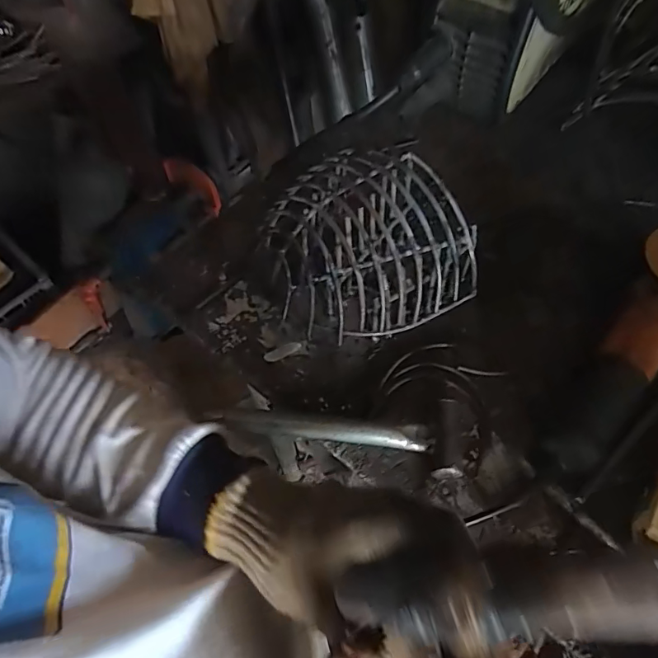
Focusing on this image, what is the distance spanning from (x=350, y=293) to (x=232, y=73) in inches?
29.25

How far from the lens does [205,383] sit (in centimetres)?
49.4

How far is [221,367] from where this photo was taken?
0.502 metres

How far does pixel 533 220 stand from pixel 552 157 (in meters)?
0.161

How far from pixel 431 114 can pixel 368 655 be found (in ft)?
2.131

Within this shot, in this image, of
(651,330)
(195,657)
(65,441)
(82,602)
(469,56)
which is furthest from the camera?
(469,56)

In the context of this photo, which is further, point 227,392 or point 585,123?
point 585,123

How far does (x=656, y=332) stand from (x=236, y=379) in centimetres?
42.0

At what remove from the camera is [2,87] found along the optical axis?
3.207 feet

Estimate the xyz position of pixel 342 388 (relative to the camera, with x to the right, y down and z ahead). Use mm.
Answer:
(15, 62, 480)

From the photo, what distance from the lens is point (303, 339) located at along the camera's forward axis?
511 mm

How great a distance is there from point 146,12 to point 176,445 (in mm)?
978

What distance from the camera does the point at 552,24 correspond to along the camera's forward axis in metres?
0.619

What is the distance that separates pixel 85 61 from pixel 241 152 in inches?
17.50

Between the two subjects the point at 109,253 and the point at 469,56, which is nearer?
the point at 469,56

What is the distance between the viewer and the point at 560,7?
1.999 feet

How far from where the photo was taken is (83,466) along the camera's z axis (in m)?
0.296

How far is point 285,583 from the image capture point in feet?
0.796

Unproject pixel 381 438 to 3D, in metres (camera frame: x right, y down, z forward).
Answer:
(0.050, 0.103, 0.435)

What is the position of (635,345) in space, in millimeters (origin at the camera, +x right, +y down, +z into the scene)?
(294, 16, 431)

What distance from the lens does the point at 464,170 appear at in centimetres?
68.6

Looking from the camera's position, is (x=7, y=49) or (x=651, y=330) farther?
(x=7, y=49)

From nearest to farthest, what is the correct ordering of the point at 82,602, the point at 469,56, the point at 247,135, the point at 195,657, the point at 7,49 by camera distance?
the point at 82,602, the point at 195,657, the point at 469,56, the point at 7,49, the point at 247,135
